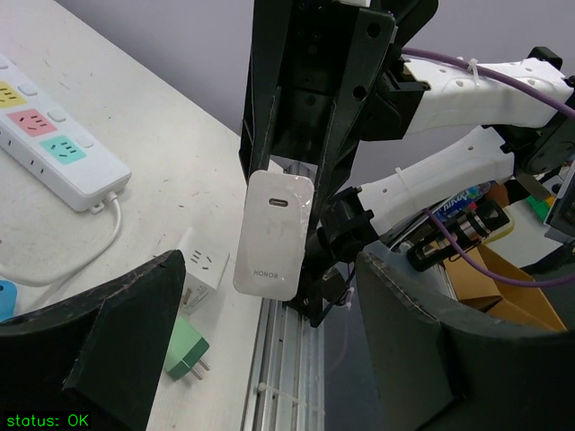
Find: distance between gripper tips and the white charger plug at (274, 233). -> about 0.5 inches
